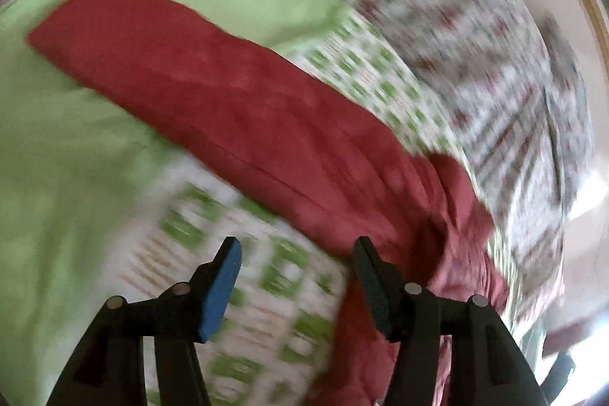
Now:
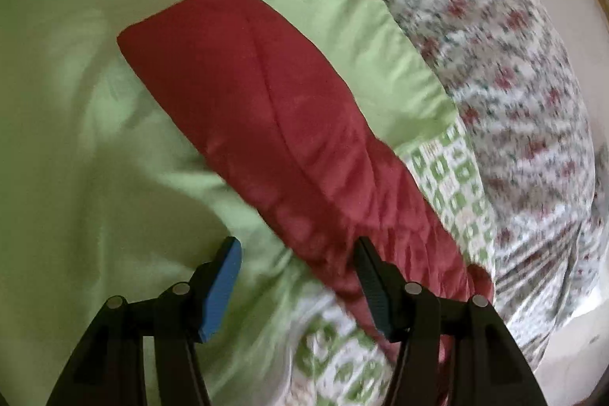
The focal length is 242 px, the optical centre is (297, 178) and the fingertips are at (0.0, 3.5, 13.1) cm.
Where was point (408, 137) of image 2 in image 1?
[295, 39]
